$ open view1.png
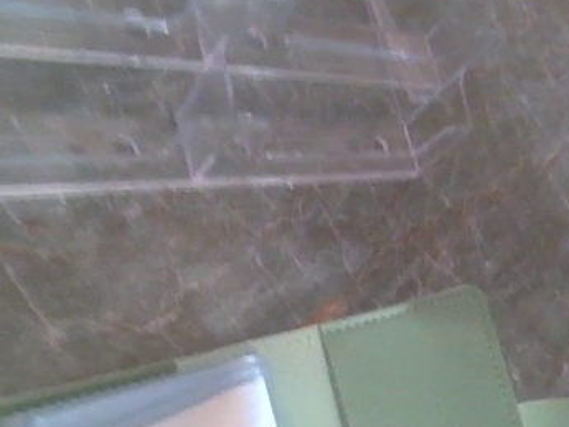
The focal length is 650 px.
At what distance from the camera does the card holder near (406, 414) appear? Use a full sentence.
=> From the viewpoint of this photo, the card holder near (406, 414) is 196 millimetres away.
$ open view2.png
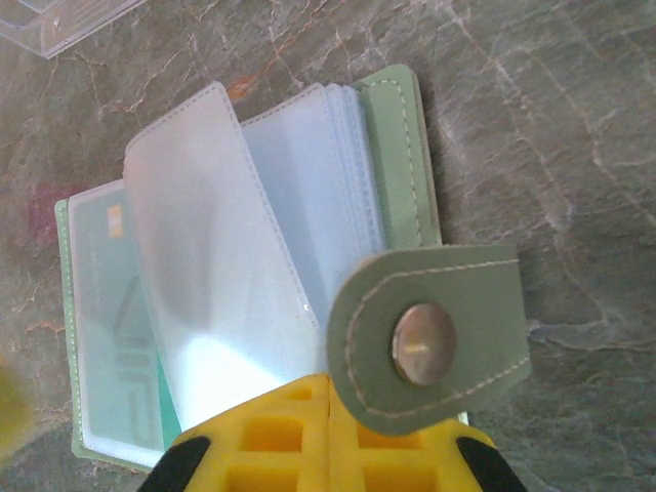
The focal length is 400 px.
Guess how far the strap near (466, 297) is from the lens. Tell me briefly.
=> The camera depth at the strap near (466, 297) is 60 millimetres.
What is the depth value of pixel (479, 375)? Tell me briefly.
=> Pixel (479, 375) lies at roughly 60 millimetres from the camera.
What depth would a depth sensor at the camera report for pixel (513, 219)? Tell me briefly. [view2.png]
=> The distance from the camera to pixel (513, 219) is 77 millimetres.
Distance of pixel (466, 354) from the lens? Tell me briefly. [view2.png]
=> The depth of pixel (466, 354) is 59 millimetres.
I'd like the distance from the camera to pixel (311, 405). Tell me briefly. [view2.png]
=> The distance between the lens and pixel (311, 405) is 75 millimetres.
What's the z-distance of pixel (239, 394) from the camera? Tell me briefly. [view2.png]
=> Pixel (239, 394) sits 102 millimetres from the camera.
